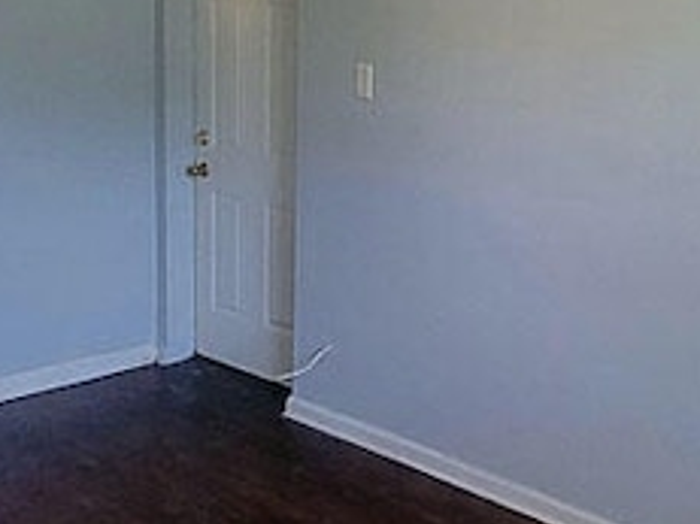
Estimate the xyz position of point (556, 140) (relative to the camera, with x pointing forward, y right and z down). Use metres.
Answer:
(3.33, 0.60, -0.35)

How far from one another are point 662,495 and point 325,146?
167 cm

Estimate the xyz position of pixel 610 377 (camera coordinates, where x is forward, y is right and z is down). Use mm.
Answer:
(3315, 750, 331)

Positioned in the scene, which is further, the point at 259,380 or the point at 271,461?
the point at 259,380

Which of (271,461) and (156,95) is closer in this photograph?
(271,461)

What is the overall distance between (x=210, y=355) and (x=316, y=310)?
0.88 m

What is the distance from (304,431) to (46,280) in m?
1.17

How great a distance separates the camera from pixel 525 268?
11.5ft

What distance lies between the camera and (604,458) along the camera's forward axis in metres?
3.38

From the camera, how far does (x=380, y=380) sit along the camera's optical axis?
13.4 feet

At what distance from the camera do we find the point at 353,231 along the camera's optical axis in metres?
4.07

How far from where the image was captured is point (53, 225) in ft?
15.2

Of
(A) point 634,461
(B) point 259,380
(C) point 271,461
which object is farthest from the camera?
(B) point 259,380

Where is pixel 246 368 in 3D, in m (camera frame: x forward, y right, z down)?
(4.83, -0.40, 0.42)

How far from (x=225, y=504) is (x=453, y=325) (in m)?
0.89

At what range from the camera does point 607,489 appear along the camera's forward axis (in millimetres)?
3394

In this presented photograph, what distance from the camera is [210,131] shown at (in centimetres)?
475

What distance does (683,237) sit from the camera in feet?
10.0

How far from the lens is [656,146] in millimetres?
3071

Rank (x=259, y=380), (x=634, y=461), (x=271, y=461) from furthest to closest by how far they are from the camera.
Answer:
(x=259, y=380)
(x=271, y=461)
(x=634, y=461)

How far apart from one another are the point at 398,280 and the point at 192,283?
4.29 feet

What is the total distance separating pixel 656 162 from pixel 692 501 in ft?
3.09
